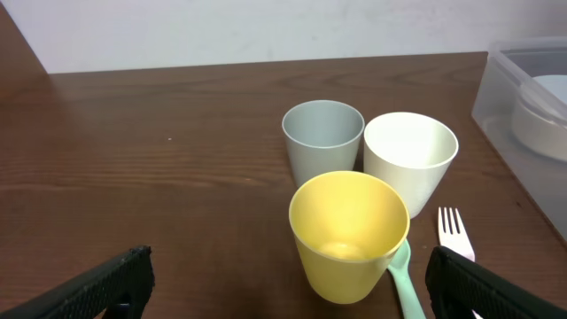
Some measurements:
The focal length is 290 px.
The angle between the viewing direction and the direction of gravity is 49 degrees.
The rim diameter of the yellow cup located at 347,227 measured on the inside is 7.0 centimetres.
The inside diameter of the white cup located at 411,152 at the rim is 6.9 centimetres.
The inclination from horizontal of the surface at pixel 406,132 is 81 degrees.
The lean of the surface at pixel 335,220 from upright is 5 degrees.
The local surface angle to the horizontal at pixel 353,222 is 85 degrees.
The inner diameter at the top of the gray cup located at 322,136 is 7.2 centimetres.
